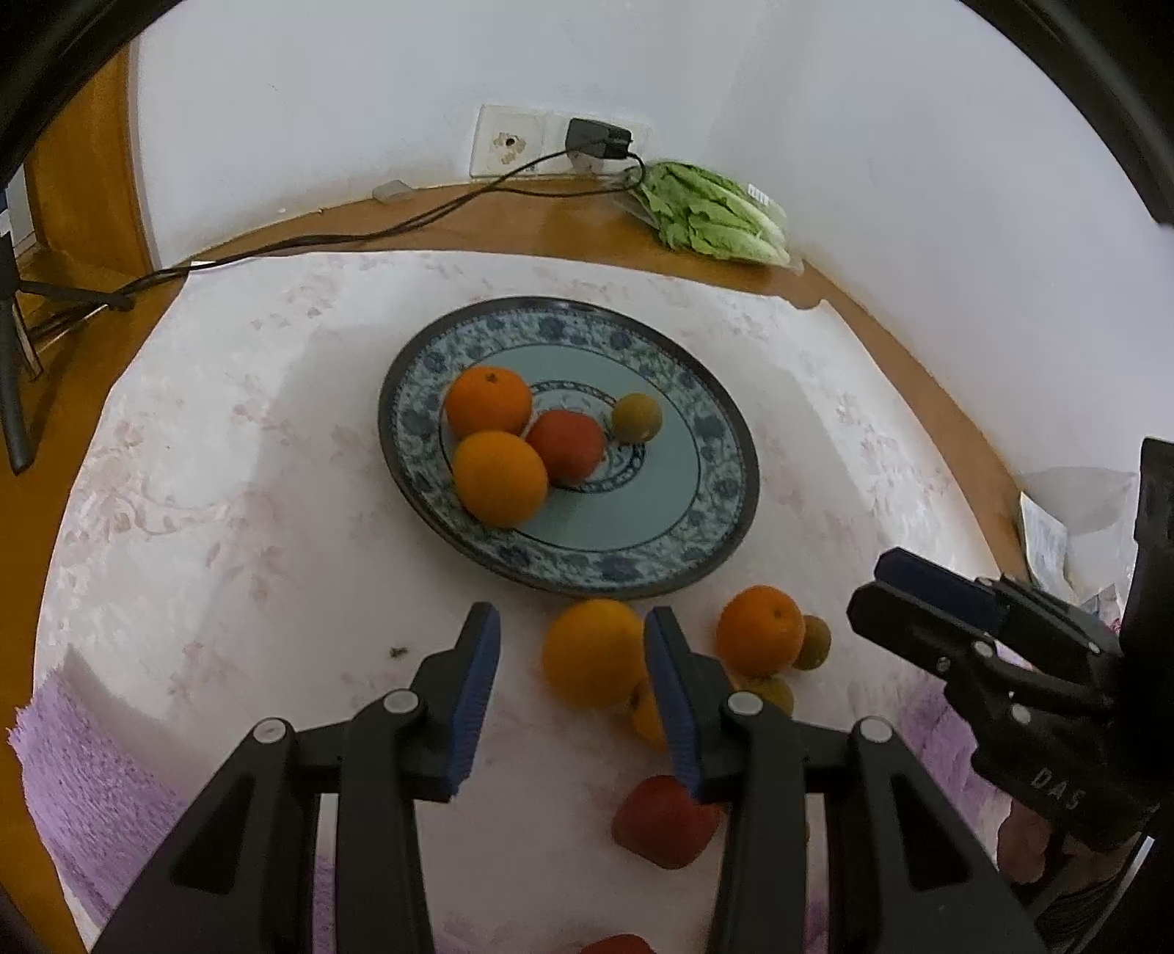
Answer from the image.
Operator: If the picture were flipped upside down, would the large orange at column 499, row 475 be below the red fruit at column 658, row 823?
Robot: yes
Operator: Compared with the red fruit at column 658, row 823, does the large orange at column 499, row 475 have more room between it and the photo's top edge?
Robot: no
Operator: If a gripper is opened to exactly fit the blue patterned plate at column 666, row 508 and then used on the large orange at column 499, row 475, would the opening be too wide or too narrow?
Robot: too wide
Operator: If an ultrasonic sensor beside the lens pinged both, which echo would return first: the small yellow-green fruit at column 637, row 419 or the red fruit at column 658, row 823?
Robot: the red fruit
